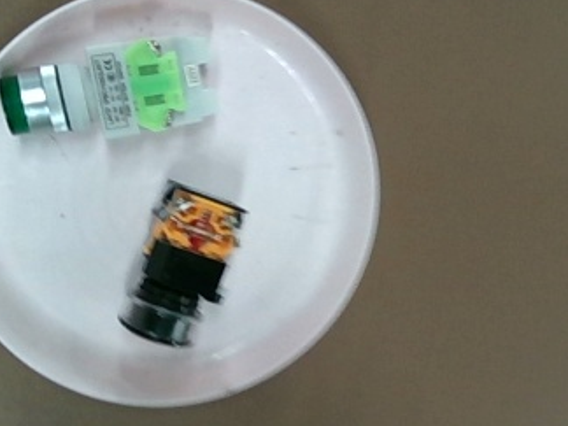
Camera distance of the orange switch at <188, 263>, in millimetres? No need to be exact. 289 millimetres
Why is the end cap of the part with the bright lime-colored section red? The end cap on that part is actually dark green, not red.
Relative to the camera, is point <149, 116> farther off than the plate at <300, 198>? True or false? False
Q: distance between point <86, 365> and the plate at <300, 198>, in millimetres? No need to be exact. 124 millimetres
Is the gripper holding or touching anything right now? No gripper is visible in the photo, and nothing is seen being held.
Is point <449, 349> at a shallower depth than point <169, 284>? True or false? False
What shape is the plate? Round
